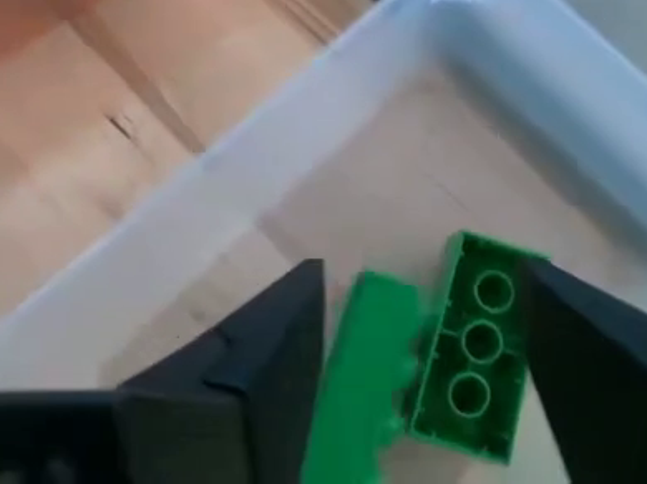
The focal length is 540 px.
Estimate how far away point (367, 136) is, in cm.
20.2
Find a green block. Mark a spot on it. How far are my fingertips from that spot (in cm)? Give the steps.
Where the fingertips would meet: pixel (425, 278), depth ≈ 10.9 cm
Green block: pixel (462, 408), depth ≈ 16.1 cm
Forward = object depth - fingertip depth = 16.1 - 10.9 = 5.2 cm
Right of the fingertips ≈ 1.6 cm
Down from the fingertips ≈ 4.8 cm
Straight-line distance = √(forward² + right² + down²) = √(5.2² + 1.6² + 4.8²) = 7.3 cm
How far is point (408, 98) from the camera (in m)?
0.209
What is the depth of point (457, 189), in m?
0.201
